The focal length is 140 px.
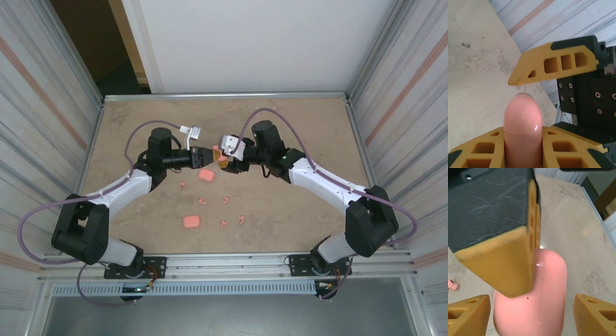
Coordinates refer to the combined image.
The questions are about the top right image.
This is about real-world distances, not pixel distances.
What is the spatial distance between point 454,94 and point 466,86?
0.132 ft

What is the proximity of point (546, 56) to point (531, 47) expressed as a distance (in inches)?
26.13

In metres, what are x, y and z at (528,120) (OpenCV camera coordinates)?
(-0.002, 0.019, 0.071)

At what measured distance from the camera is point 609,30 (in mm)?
613

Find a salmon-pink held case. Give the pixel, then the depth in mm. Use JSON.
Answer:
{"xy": [522, 119], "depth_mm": 70}

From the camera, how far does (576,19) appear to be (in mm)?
631

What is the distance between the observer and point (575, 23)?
2.098 ft

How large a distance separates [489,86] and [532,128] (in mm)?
344

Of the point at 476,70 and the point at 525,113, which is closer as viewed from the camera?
the point at 525,113

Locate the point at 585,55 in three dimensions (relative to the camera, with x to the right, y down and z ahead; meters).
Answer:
(0.039, -0.022, 0.105)

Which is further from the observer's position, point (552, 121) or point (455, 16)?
point (552, 121)

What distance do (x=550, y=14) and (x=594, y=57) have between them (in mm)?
627

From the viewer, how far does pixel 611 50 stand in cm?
12.5

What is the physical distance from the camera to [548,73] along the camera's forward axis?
0.318 feet

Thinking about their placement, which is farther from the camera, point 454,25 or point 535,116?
point 454,25

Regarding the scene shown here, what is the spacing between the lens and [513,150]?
7.0 centimetres

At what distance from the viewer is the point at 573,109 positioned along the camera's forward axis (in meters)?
0.155

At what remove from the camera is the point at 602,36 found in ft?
2.053
